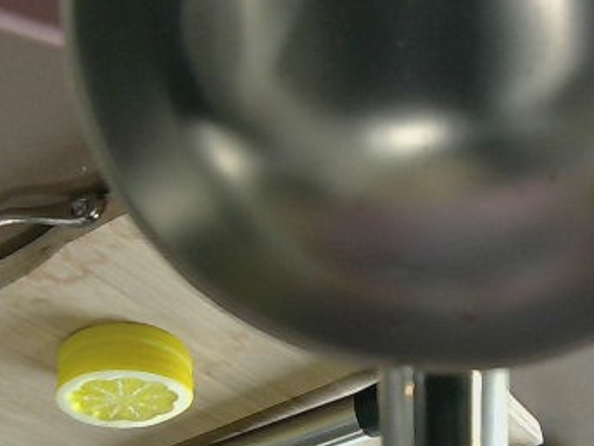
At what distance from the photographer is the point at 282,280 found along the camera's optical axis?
108mm

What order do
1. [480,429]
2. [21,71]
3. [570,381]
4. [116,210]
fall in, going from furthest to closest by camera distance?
[570,381], [116,210], [21,71], [480,429]

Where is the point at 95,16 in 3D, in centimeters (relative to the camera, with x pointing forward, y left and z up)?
(10.3, 2.5, 2.6)

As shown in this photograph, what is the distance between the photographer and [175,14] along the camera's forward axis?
10.6cm

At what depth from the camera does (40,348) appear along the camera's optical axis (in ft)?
1.211

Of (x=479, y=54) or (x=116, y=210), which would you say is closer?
(x=479, y=54)

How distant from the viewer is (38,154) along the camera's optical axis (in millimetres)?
298

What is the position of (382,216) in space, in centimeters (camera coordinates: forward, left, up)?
(10.6, -1.1, 0.1)

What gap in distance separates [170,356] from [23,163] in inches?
4.33

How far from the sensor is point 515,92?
10.7 cm

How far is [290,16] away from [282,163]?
0.064ft

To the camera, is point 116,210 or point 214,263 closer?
point 214,263

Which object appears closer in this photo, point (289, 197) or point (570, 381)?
point (289, 197)

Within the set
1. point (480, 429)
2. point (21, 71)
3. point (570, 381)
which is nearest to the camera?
point (480, 429)

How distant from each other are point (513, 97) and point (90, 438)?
0.390m

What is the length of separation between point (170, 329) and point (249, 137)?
268 mm

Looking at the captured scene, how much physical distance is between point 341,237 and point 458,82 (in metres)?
0.026

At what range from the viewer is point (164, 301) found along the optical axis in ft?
1.138

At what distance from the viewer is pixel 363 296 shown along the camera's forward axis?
0.106 metres

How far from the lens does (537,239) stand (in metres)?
0.105

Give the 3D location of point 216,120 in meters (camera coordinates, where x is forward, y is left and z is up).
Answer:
(0.107, 0.011, 0.014)

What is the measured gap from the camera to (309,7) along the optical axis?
10.7 centimetres

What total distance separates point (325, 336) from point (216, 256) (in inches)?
0.72
